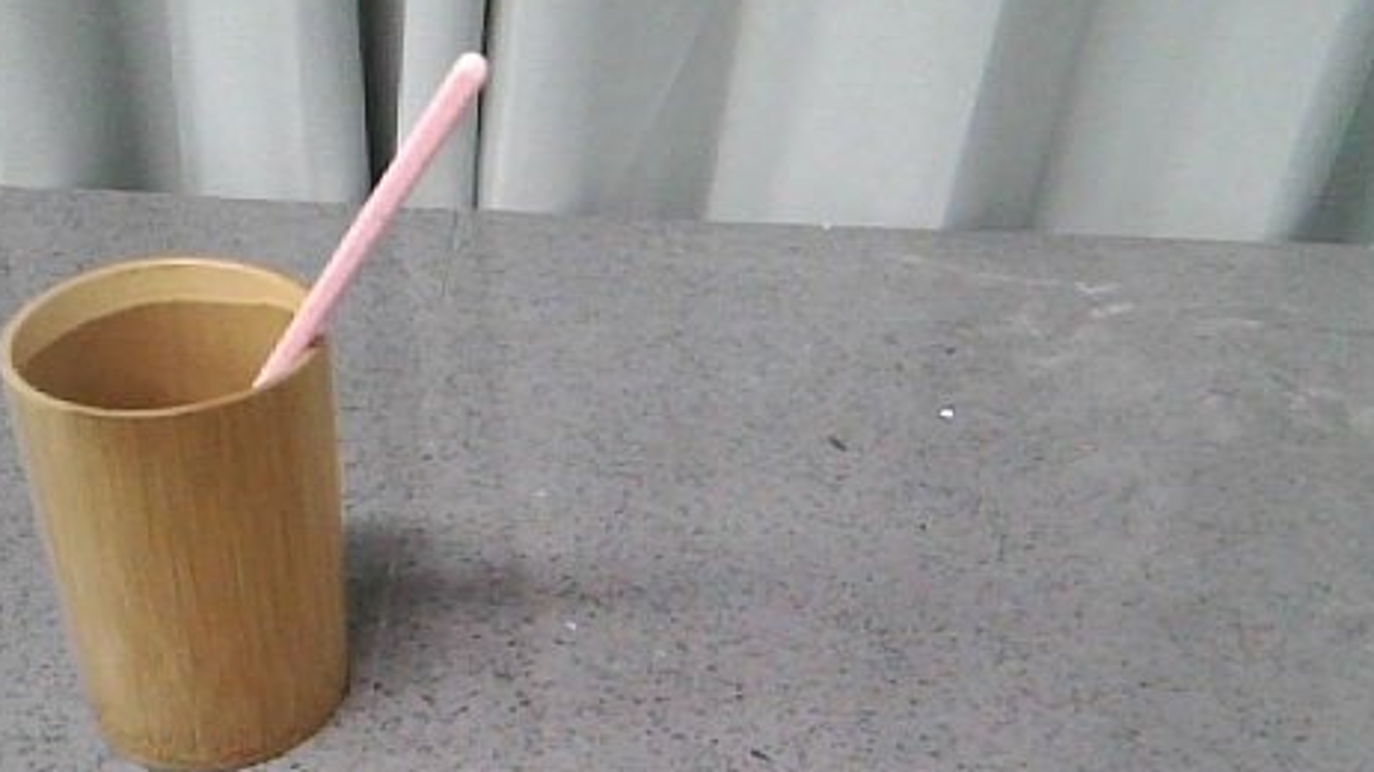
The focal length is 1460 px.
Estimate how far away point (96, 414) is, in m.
0.348
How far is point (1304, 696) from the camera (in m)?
0.476
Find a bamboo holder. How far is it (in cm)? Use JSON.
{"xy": [188, 488], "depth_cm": 36.2}
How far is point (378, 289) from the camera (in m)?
0.659
